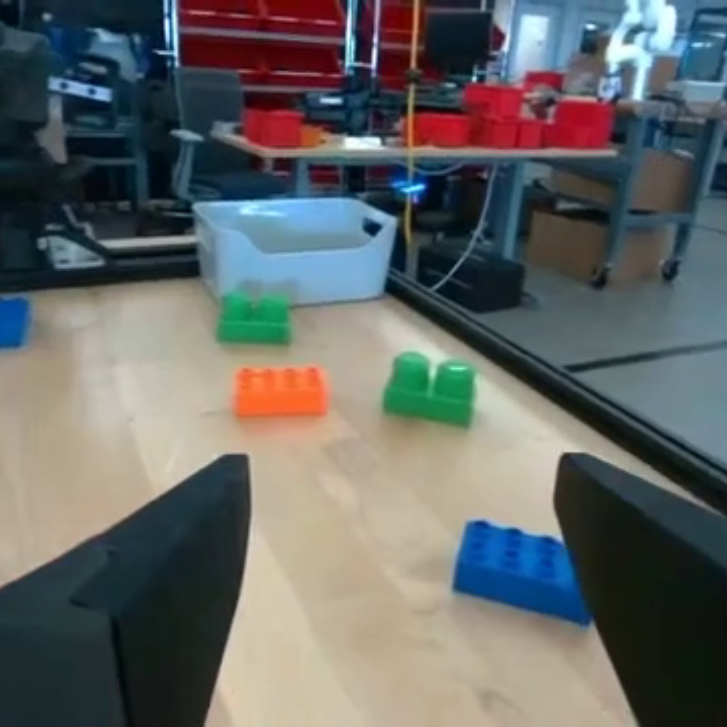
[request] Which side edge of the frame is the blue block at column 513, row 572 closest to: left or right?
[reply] right
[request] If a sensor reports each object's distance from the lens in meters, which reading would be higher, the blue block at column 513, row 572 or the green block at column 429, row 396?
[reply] the green block
